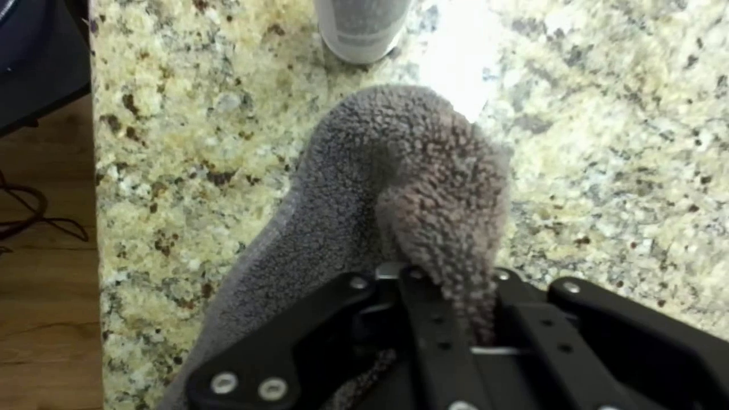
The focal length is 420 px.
camera-to-point x=82, y=282 distance ... 1.07 metres.
point x=402, y=59 depth (from camera) ... 0.19 metres.
point x=586, y=89 / point x=31, y=263 distance ... 1.29 metres.
dist point x=549, y=238 to point x=679, y=196 ... 0.07 metres.
